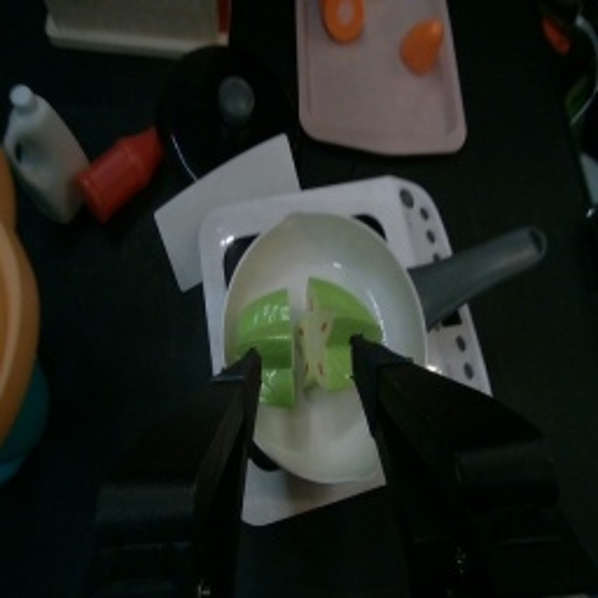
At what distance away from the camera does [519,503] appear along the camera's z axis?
7.2cm

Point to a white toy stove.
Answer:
(234, 216)

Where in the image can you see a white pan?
(353, 262)

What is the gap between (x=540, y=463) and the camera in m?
0.072

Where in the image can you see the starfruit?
[307, 346]
